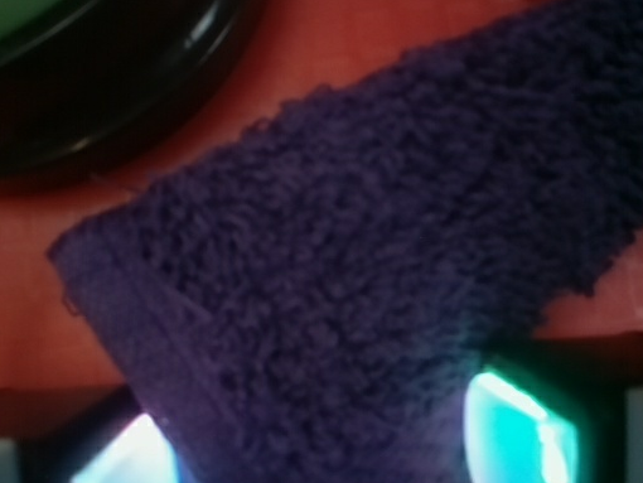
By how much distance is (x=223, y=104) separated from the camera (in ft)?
0.242

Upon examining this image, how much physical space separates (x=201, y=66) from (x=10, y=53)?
0.028 metres

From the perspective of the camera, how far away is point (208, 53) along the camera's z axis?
0.070 metres

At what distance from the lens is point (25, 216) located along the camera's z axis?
7.2cm

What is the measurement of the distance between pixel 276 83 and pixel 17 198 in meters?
0.052

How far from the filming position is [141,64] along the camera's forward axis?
0.066 meters

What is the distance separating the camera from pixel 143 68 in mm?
67

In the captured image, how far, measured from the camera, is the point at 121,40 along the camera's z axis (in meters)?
0.062

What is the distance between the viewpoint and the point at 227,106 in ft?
0.242

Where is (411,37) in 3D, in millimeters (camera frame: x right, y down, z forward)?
(16, -37, 75)

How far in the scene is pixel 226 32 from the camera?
0.232ft

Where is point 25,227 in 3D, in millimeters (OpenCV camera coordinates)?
(-53, -3, 72)

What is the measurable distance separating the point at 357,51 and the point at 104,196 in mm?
52

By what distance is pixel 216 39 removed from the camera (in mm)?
70

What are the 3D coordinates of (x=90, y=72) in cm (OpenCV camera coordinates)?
(-3.6, -2.6, 6.3)
